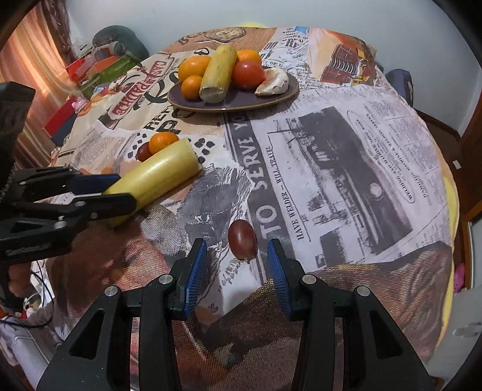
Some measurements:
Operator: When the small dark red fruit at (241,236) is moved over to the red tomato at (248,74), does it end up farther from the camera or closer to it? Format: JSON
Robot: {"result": "farther"}
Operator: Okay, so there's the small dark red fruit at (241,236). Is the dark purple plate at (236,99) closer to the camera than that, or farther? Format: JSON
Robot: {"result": "farther"}
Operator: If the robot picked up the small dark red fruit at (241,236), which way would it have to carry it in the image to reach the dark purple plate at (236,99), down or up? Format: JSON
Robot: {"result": "up"}
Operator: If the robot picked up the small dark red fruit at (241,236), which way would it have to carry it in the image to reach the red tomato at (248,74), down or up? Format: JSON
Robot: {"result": "up"}
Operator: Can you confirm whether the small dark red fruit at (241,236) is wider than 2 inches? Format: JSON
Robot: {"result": false}
